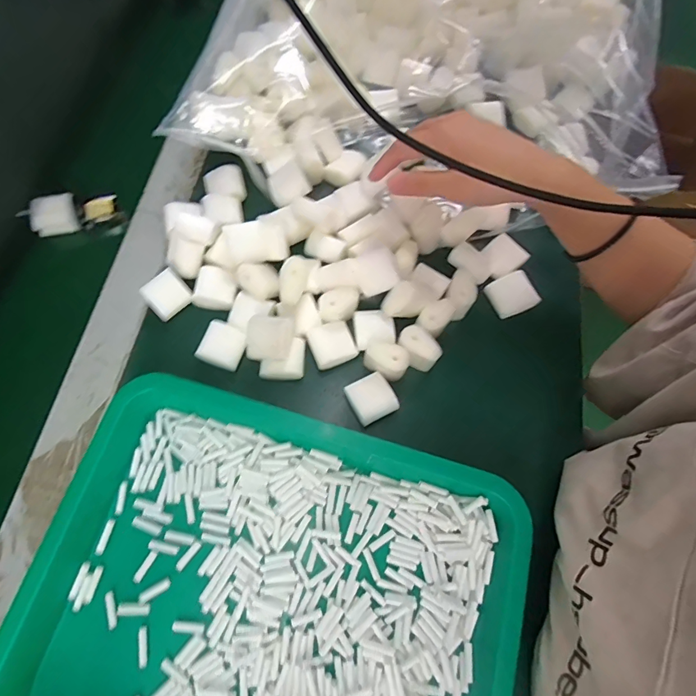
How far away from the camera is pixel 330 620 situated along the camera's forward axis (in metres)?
0.30

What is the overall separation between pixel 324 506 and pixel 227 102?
1.260ft

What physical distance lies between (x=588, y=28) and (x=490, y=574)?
0.54 metres

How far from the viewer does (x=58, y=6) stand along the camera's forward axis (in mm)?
897

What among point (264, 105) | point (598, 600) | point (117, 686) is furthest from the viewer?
point (264, 105)

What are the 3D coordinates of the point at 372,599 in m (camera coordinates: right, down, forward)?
(0.017, 0.183, 0.308)

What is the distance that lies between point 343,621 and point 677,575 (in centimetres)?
20.4

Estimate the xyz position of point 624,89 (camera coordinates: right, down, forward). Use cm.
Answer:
(24.2, -22.6, 39.2)

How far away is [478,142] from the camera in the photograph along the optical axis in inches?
12.04

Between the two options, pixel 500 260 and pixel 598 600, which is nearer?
pixel 598 600

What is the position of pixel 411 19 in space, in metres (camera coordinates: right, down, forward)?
(0.067, -0.356, 0.474)

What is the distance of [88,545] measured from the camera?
31.2 cm

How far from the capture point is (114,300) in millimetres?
392

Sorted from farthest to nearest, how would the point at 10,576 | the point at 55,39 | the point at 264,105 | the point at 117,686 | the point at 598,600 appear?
the point at 55,39, the point at 264,105, the point at 10,576, the point at 117,686, the point at 598,600

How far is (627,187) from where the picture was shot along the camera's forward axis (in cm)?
38.2

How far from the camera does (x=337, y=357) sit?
14.66 inches

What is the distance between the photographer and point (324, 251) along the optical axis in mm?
395

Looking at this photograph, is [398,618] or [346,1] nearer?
[398,618]

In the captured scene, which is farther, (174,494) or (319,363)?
(319,363)

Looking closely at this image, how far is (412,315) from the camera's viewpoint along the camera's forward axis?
1.233 feet

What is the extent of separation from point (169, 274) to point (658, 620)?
1.329ft

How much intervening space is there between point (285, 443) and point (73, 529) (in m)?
0.17

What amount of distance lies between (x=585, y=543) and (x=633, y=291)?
0.667 ft
